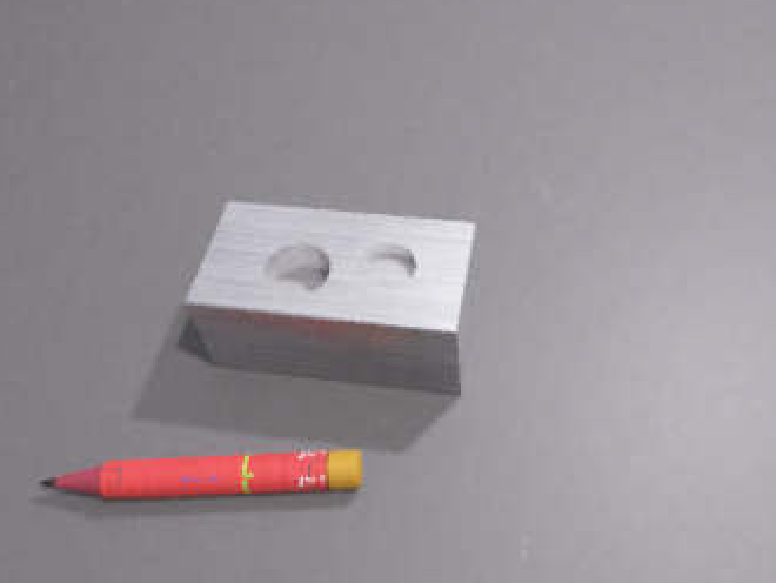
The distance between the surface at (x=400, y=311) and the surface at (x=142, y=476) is 95mm.
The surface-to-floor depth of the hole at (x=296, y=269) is 13mm.
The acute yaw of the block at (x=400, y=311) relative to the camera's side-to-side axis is 11°.
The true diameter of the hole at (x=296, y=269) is 22mm.
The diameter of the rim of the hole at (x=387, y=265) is 19mm.
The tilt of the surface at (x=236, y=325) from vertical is 0°.
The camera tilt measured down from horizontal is 54°.
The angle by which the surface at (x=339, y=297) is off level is 0°.
